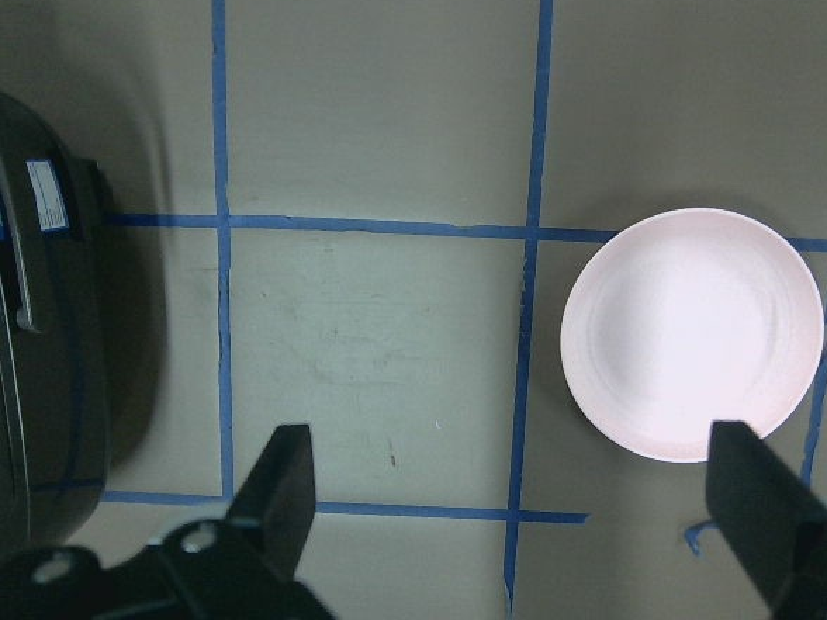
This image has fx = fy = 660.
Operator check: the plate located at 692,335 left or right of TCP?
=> right
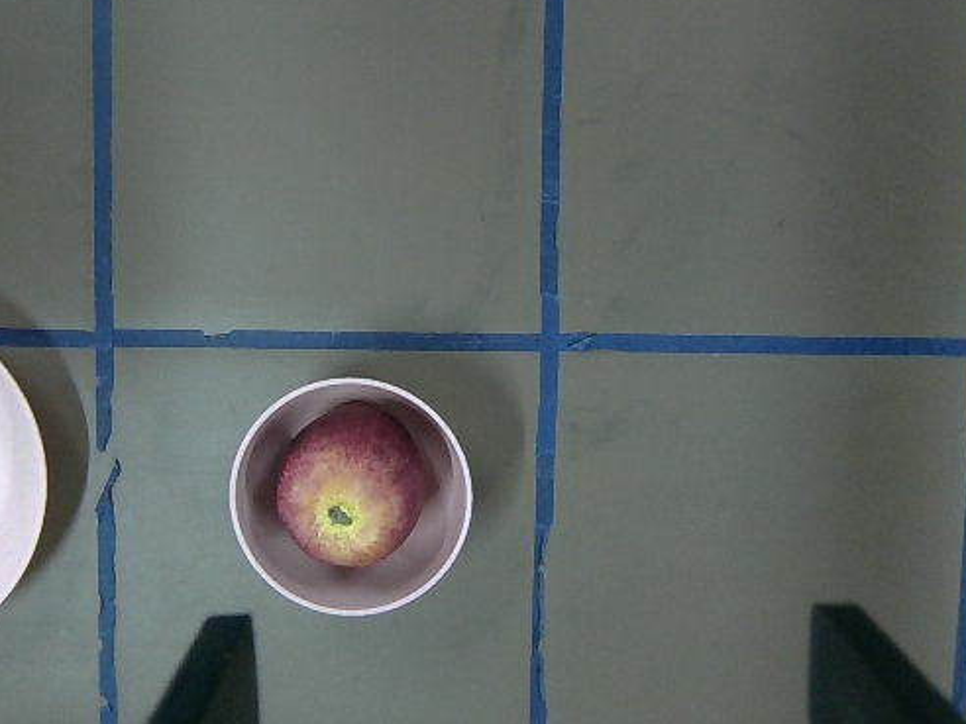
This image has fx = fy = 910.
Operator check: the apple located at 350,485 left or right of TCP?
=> left
